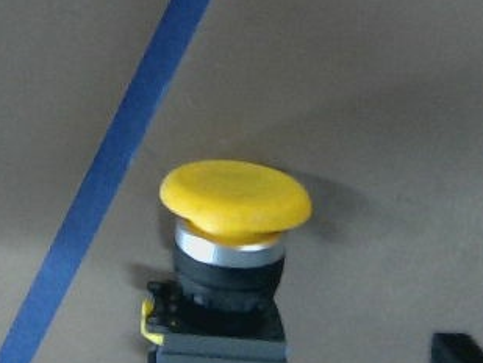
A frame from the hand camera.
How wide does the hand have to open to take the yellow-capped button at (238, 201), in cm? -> 3.6 centimetres.
